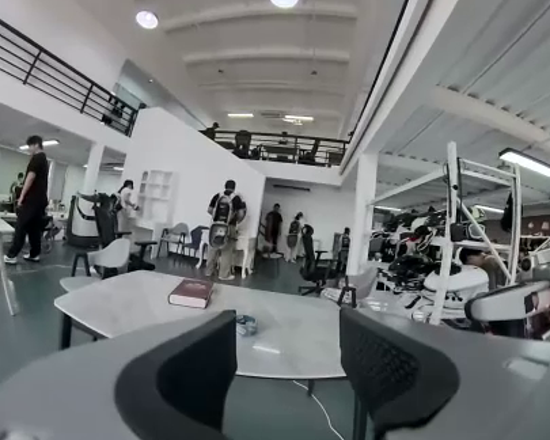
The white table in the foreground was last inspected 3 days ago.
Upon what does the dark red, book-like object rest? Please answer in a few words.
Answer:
On the white table
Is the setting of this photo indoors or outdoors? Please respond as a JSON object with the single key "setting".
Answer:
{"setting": "indoors"}
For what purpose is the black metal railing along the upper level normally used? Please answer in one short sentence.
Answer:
It is normally used to prevent people from falling off the upper level.
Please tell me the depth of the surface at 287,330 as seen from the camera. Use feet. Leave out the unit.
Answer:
2.4
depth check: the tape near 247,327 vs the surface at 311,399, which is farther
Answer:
surface at 311,399
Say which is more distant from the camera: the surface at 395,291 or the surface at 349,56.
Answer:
surface at 349,56
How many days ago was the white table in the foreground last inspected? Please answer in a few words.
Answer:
3 days ago
